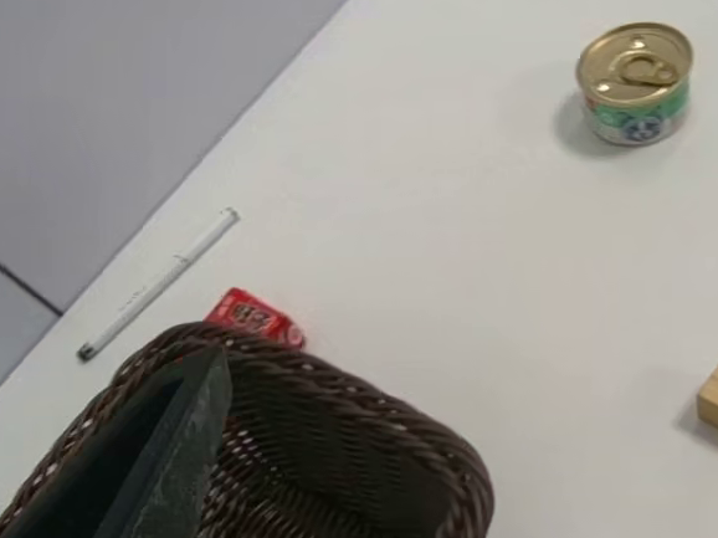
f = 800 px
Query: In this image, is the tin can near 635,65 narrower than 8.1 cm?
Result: Yes
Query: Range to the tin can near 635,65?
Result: Approximately 46.1 cm
